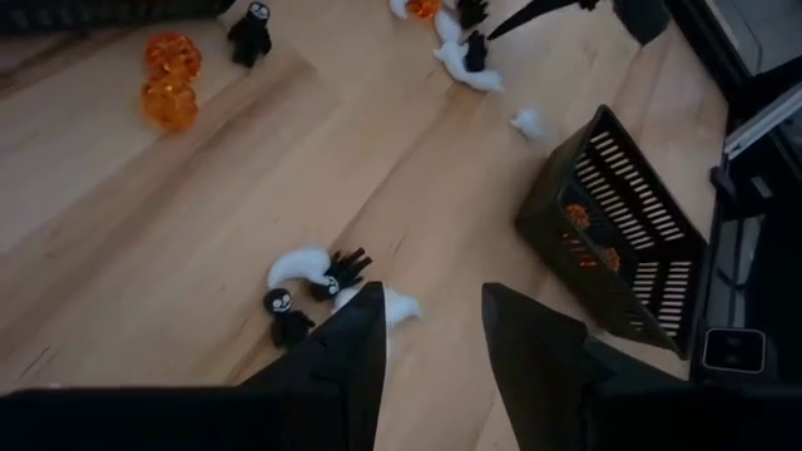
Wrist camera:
How much farther forward along the gripper's pointing direction is the tiny translucent orange pumpkin trinket at (168, 94) than the fingertips? Report lengths in centimetres.

approximately 9.2cm

How far across, left or right, is the white ghost at (305, 263) from the jaws? Report lengths in centimetres.

left: 5.8cm

Shift needed to aim at the tiny translucent orange pumpkin trinket at (168, 94), excluding any forward motion? Report lengths in centimetres.

left: 11.5cm, then up: 5.1cm

